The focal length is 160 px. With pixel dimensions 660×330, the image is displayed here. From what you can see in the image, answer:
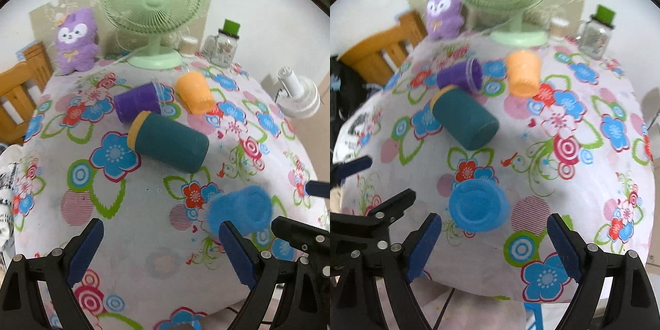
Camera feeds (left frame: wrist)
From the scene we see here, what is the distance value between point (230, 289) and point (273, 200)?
0.176 meters

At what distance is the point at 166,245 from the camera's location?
0.189m

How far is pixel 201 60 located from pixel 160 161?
1.496 ft

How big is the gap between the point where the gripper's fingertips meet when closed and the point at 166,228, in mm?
84

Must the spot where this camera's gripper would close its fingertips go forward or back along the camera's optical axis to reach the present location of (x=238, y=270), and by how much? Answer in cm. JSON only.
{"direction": "back", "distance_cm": 5.7}

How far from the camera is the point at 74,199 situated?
0.204m

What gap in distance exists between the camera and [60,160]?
0.230 m

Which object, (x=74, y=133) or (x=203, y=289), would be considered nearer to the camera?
(x=203, y=289)

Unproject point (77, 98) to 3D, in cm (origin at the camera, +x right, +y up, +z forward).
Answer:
(-20.6, 16.4, 30.8)

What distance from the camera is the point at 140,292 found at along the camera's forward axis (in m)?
0.154

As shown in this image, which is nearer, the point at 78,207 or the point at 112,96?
the point at 78,207

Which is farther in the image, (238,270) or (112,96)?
(112,96)

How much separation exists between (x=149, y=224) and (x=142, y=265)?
2.29 inches

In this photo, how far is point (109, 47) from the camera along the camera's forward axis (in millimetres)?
412

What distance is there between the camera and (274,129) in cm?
32.9

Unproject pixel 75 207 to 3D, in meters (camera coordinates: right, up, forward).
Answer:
(-0.134, -0.061, 0.198)

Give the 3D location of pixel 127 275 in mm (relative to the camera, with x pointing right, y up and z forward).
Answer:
(-49, -145, 164)

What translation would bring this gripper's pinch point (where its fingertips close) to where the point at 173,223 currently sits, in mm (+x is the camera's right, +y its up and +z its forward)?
(16, -36, 77)

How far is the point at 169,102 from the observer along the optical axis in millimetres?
315

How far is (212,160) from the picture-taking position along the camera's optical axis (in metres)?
0.259

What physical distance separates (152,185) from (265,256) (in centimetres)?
18.2

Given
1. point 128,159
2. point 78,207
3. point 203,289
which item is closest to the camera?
point 203,289

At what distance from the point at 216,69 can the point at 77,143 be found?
1.551 ft

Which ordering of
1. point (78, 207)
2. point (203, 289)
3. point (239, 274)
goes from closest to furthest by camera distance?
point (239, 274) → point (203, 289) → point (78, 207)

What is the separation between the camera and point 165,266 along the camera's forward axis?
0.175 m

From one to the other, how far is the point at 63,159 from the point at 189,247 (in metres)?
0.248

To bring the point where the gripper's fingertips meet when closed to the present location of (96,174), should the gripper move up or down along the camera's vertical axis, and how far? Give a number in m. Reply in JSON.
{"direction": "up", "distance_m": 0.030}
